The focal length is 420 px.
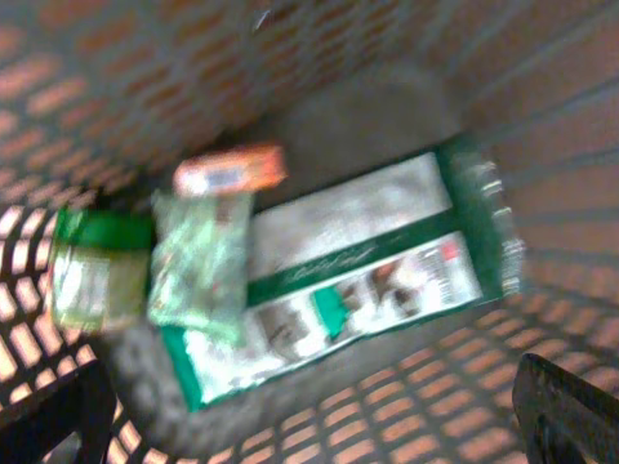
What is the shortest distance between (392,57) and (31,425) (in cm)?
33.6

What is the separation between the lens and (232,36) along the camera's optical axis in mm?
208

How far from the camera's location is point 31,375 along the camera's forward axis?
0.906ft

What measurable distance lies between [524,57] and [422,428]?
238mm

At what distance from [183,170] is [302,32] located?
140 mm

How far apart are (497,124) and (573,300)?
0.137m

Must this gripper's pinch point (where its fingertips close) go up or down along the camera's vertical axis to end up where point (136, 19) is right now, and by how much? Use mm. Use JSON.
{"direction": "up", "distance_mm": 118}

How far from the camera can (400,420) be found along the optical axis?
0.916 ft

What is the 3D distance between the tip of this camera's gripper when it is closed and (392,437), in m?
0.206

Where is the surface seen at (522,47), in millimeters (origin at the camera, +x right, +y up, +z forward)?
(127, 111, 246)

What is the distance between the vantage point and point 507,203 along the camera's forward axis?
0.339 meters

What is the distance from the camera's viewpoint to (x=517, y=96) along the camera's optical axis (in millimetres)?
272

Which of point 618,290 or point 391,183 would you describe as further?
point 391,183

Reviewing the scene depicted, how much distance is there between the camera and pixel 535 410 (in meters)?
0.084

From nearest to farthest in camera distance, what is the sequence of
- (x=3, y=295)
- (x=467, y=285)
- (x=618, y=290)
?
(x=618, y=290)
(x=3, y=295)
(x=467, y=285)

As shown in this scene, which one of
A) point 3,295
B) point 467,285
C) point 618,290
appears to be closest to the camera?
point 618,290

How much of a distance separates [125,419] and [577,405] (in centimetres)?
35.5

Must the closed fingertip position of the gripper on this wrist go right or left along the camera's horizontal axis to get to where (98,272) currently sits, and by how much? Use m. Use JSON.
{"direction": "left", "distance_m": 0.145}

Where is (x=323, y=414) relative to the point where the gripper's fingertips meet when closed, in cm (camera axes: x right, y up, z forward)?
(1.0, -11.0, 23.4)

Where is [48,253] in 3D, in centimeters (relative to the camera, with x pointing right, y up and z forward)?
(-18.4, -1.5, 29.7)

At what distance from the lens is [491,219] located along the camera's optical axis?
1.131ft

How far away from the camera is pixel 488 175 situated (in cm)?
34.1

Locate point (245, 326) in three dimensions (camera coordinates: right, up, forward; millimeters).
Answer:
(-53, -79, 350)

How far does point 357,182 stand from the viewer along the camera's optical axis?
0.351m

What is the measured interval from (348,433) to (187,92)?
0.816 feet

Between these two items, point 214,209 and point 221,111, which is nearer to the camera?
point 221,111

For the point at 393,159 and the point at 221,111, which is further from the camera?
the point at 393,159
